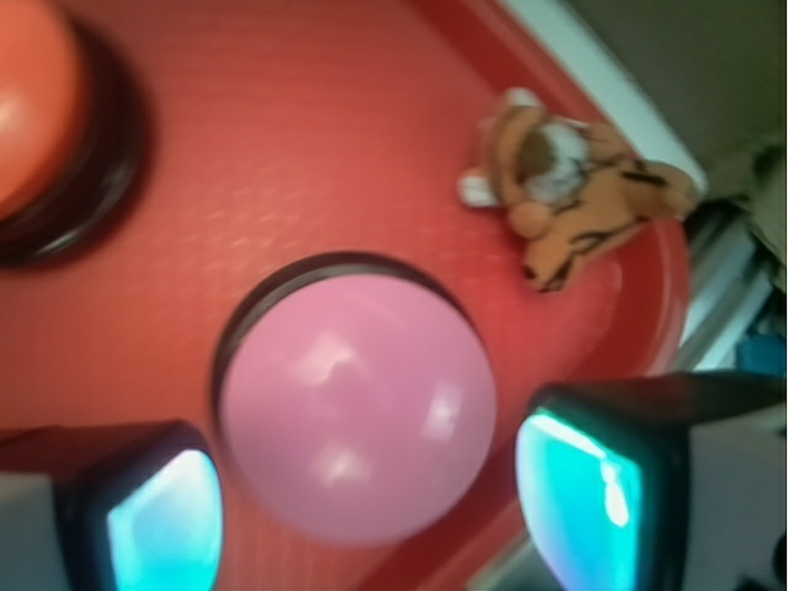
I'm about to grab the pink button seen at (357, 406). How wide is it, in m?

0.070 m.

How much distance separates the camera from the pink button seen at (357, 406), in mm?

102 mm.

